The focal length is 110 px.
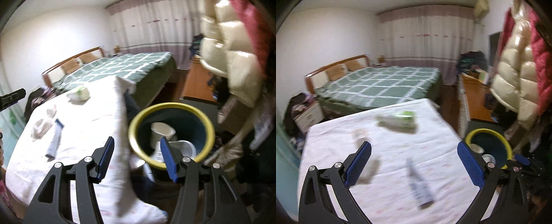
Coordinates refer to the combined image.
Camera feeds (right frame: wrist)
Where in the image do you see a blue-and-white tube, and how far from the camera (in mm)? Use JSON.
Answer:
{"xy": [420, 186], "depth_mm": 213}

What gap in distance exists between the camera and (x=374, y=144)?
328 mm

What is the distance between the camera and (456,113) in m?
1.81

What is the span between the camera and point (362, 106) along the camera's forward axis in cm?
97.6

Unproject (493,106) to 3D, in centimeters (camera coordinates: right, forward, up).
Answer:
(66.2, 69.7, 5.6)

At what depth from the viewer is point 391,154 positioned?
297 mm

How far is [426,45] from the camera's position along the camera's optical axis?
8.362ft

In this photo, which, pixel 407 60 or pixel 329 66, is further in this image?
pixel 407 60

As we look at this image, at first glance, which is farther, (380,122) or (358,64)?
(358,64)

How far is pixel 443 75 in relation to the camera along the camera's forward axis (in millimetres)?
2848

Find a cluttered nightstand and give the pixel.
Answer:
(307, 113)

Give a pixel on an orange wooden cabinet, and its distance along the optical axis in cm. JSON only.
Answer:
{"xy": [476, 96], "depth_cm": 102.1}

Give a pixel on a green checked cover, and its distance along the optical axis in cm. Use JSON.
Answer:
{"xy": [383, 85], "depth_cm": 132.3}

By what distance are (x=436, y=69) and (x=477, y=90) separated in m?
1.13

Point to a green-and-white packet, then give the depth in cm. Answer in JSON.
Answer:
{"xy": [400, 118], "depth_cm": 37.2}

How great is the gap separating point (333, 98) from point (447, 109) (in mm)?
1931

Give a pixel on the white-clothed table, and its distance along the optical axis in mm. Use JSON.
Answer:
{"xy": [388, 151], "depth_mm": 304}

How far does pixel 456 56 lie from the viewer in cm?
244.2

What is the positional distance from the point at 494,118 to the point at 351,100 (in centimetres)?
143.8

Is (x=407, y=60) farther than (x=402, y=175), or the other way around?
(x=407, y=60)

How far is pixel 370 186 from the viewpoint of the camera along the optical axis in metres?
0.21

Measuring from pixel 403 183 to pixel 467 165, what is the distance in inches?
7.80

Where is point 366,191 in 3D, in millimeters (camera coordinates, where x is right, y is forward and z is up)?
(-117, 191, -196)
